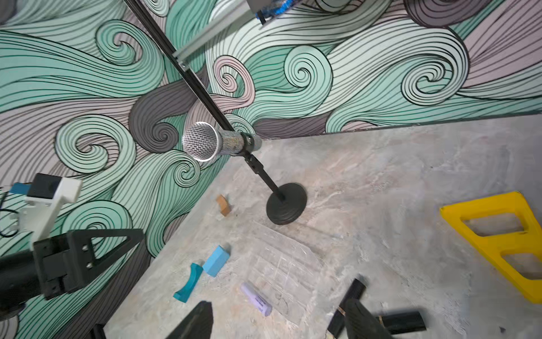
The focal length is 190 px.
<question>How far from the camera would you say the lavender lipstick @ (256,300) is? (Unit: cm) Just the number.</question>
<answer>35.1</answer>
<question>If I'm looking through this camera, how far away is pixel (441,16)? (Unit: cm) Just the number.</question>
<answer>32.6</answer>
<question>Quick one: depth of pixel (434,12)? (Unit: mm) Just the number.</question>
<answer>327</answer>
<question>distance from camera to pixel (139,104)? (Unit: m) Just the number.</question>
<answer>0.603</answer>
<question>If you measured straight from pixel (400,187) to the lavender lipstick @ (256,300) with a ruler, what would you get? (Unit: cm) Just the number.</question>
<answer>32.4</answer>
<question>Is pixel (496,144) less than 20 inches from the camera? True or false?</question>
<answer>True.</answer>
